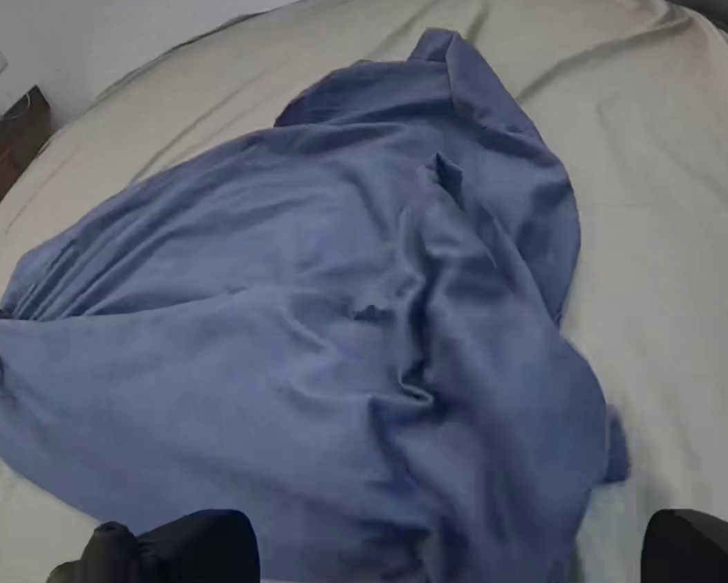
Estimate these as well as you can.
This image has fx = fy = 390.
Pick the nearer of point (407, 359) and point (439, 98).
Point (407, 359)

Distance of point (439, 98) relative to point (664, 411)?
0.276 m

From this vantage point, how far off is point (575, 255)?
0.193 m

How much larger is the depth of point (260, 68) than that of point (191, 425)?
0.379 m

Need depth of point (409, 460) from the camera.
0.149 m

Tell me how far it is between point (409, 460) and point (260, 68).
0.640 m

Say the depth of point (664, 411).
0.132 m

